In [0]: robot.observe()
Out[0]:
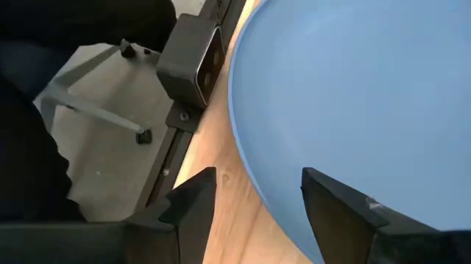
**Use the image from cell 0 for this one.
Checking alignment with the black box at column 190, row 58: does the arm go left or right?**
Should be left.

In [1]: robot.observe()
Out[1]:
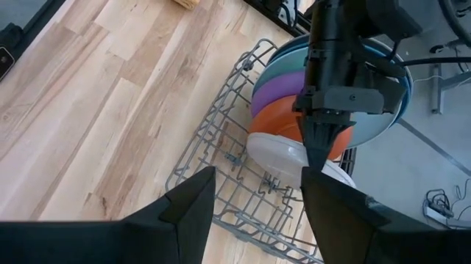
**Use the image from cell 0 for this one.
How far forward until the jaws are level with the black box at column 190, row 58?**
5 cm or so.

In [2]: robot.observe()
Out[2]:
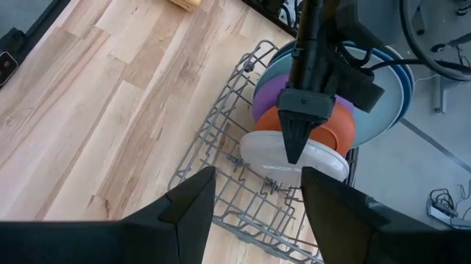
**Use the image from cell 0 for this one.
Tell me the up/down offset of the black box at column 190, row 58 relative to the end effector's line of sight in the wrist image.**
Just 5 cm up.

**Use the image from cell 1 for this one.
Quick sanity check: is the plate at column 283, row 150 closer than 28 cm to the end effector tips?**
yes

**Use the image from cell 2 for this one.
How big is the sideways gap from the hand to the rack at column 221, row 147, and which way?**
Approximately 4 cm to the left.

